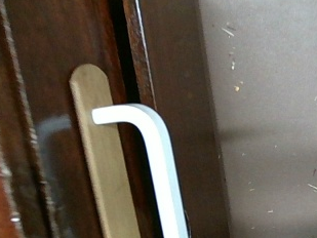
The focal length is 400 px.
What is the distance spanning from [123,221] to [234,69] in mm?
169

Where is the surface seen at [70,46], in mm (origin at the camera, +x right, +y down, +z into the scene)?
(-37, -31, 183)

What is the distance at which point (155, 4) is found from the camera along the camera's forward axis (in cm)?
24.6

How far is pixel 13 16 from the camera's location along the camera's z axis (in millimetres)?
157

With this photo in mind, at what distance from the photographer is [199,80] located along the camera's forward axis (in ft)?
1.010

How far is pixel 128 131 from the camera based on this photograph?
20.9cm

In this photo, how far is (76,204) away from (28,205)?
23 mm

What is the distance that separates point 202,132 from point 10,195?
172 mm

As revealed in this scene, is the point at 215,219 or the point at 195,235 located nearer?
the point at 195,235

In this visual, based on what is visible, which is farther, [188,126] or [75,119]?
[188,126]

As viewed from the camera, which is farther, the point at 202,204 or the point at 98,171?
the point at 202,204

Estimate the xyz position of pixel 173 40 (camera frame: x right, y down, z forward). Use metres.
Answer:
(0.011, -0.051, 0.267)

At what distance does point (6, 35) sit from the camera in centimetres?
15.3

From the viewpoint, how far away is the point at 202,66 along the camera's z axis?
0.319 metres

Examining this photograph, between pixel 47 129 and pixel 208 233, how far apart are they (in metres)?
0.161

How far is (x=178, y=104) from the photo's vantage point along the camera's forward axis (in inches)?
10.11

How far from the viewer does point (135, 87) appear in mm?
226
